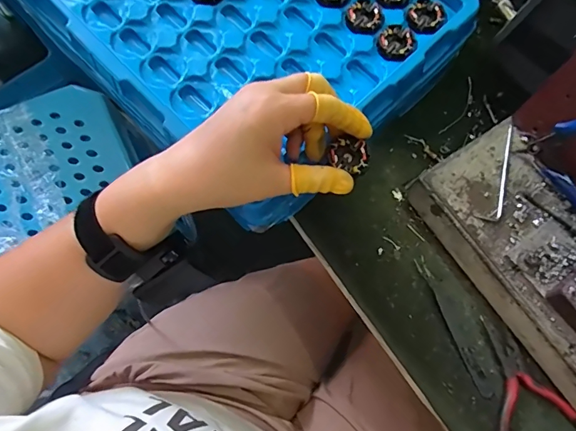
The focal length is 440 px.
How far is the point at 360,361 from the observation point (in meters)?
0.534

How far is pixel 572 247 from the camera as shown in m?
0.322

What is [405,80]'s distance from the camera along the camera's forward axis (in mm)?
355

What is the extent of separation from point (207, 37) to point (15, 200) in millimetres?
508

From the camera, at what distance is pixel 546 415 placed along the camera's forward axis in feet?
1.102

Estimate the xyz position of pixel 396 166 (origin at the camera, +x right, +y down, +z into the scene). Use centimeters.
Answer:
(10.1, -4.6, 40.8)

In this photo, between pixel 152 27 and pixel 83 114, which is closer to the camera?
pixel 152 27

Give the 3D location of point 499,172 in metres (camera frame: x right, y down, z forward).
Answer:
(0.171, -0.034, 0.352)

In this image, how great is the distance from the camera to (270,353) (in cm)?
51.4

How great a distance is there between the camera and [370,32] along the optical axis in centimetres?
37.9

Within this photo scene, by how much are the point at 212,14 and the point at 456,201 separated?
258mm

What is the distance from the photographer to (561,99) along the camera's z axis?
1.069ft

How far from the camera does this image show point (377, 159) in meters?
0.409

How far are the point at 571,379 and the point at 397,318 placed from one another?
131mm

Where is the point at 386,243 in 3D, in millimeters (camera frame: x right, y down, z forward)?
(87, 24, 383)

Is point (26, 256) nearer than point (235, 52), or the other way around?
point (26, 256)

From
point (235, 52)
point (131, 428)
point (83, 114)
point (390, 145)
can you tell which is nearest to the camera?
point (131, 428)

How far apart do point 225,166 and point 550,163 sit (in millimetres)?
252

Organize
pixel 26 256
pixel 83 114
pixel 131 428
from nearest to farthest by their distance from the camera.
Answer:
pixel 131 428 < pixel 26 256 < pixel 83 114

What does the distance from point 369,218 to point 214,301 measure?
0.847ft

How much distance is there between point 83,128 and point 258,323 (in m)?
0.464

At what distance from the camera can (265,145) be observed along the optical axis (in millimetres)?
276

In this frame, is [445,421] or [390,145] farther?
[390,145]
